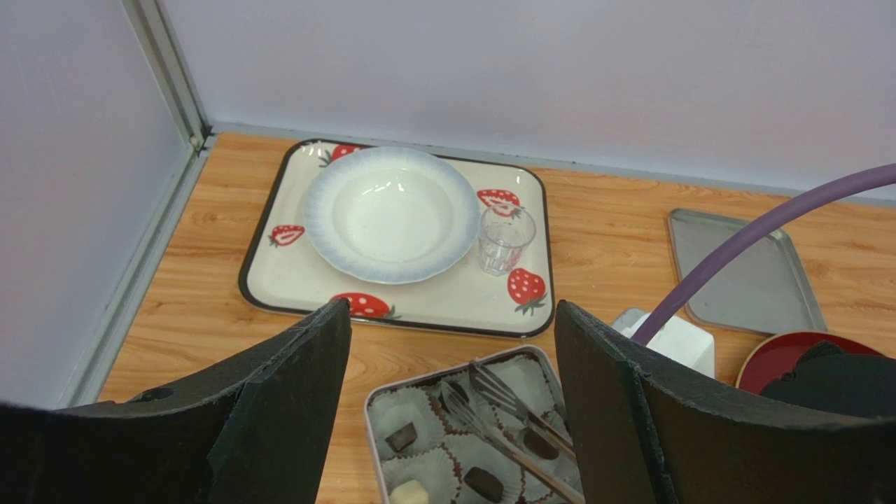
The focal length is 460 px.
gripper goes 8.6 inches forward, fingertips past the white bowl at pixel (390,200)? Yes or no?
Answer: No.
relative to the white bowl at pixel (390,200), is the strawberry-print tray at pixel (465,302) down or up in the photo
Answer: down
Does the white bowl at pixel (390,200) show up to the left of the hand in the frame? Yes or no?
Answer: Yes.
